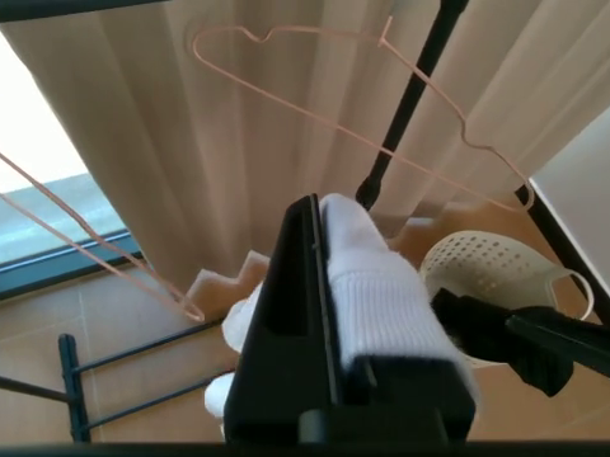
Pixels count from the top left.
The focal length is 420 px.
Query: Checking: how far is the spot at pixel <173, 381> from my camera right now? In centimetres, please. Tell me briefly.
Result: The distance between the lens and the spot at pixel <173, 381> is 128.4 centimetres.
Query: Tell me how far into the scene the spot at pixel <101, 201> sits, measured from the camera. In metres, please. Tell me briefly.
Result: From the lens, the spot at pixel <101, 201> is about 1.233 metres away.
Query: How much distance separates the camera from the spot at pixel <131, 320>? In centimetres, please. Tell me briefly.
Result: The distance between the lens and the spot at pixel <131, 320> is 134.9 centimetres.
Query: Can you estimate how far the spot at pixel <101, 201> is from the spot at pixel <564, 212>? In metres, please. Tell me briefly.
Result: Between the spot at pixel <564, 212> and the spot at pixel <101, 201>, the distance is 1.604 metres.
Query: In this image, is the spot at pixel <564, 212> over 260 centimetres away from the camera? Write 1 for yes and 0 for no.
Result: 0
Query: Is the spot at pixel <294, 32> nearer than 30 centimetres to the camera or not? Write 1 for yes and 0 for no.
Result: 0
